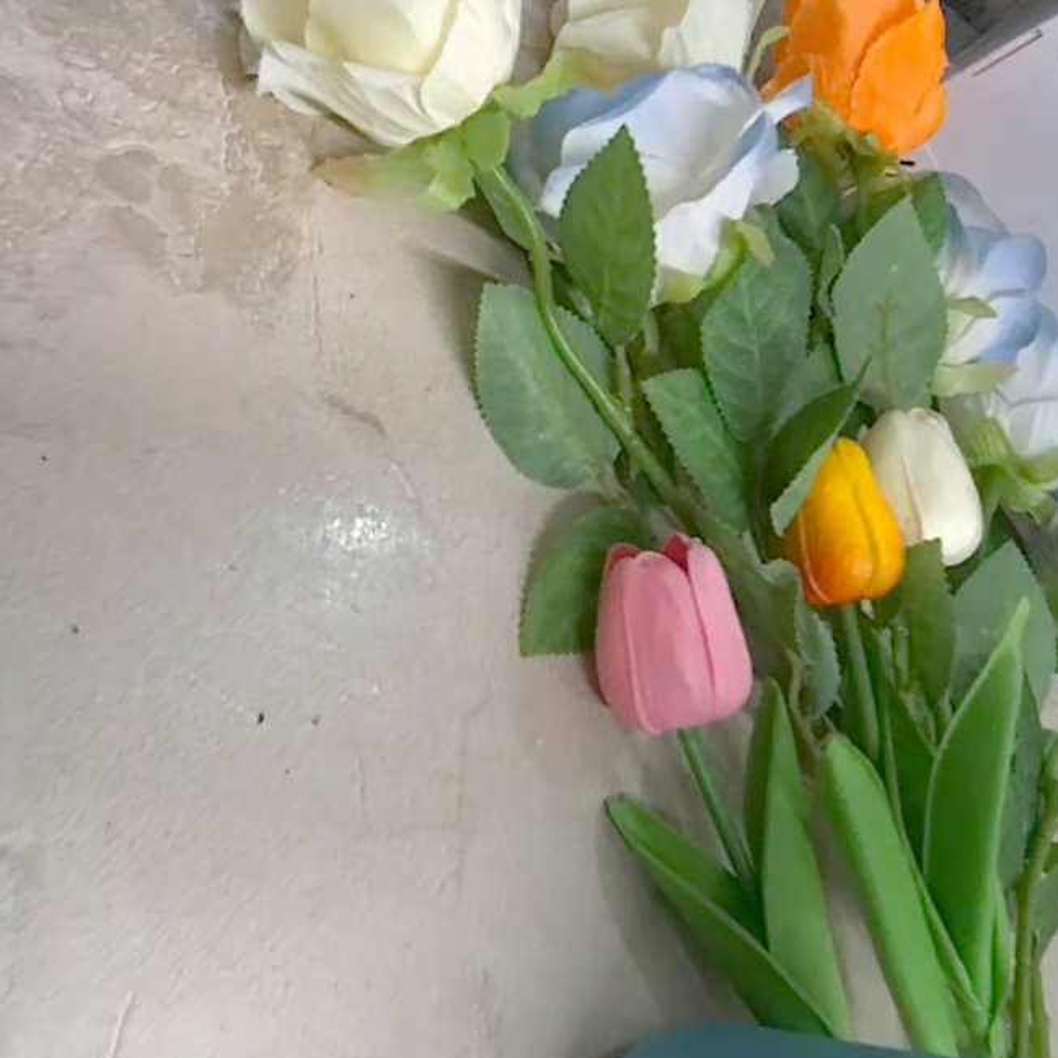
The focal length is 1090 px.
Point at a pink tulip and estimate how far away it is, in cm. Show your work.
Pixel: (669, 625)
Endpoints: (595, 650), (737, 619)
Size in pixels = √((737 − 595)² + (650 − 619)²) = 145 px
Physical size ≈ 3.4 cm
Depth = focal length × physical size ÷ size in pixels = 1090 × 3.4 ÷ 145 = 25.6 cm
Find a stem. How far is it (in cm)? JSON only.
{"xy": [701, 768], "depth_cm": 27.1}
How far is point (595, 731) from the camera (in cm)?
27.5
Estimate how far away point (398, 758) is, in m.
0.24
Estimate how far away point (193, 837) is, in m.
0.20
